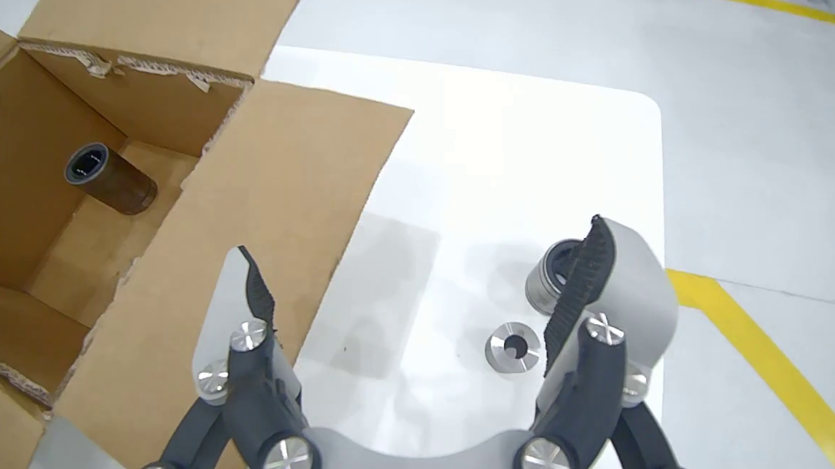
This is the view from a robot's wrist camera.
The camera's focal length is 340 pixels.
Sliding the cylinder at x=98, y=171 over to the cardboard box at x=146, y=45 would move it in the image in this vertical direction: up.
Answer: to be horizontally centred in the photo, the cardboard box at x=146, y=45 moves right.
